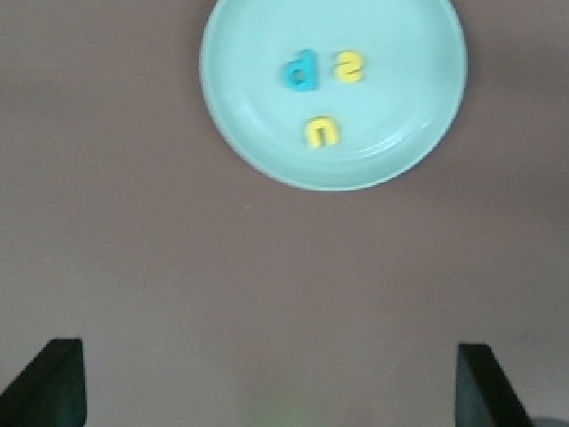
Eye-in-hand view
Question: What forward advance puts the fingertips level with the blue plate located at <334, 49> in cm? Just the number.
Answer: 34.0

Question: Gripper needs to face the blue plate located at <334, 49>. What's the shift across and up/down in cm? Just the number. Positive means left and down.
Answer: -2.7, -8.1

